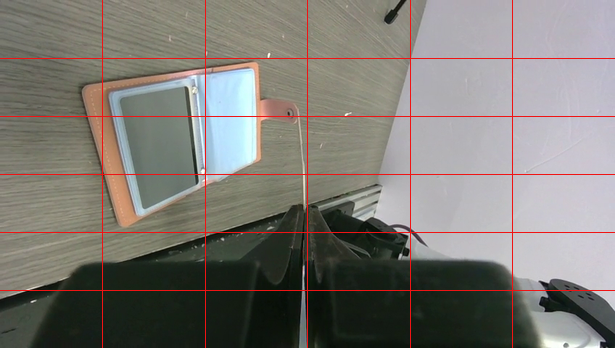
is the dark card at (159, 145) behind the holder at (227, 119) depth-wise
No

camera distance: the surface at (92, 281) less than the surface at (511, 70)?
Yes

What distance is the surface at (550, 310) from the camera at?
39.8cm

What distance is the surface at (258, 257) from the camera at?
8.4cm

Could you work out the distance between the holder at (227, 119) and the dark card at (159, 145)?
7.0cm

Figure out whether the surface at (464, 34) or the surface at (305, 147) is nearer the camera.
The surface at (305, 147)

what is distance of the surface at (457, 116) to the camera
72.8cm

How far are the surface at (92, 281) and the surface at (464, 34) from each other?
84.3cm

